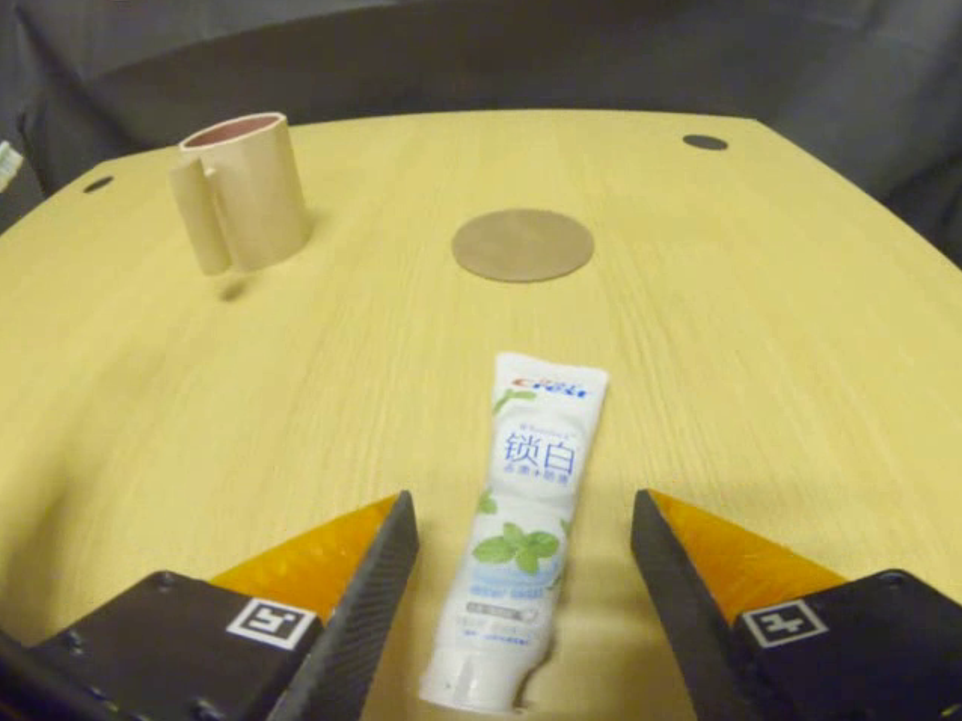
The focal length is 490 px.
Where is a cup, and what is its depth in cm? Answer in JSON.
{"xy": [246, 190], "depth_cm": 23.9}
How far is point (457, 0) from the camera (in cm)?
53.8
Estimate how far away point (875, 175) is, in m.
0.600
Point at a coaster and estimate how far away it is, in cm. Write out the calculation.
Pixel: (523, 245)
Edge pixels: (451, 245), (594, 245)
Span in pixels = 594 - 451 = 143 px
True span ≈ 8.7 cm
Depth = focal length * true span / span in pixels = 490 * 8.7 / 143 = 29.8 cm
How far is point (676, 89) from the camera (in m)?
0.599
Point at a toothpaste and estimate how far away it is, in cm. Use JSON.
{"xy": [523, 527], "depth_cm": 11.1}
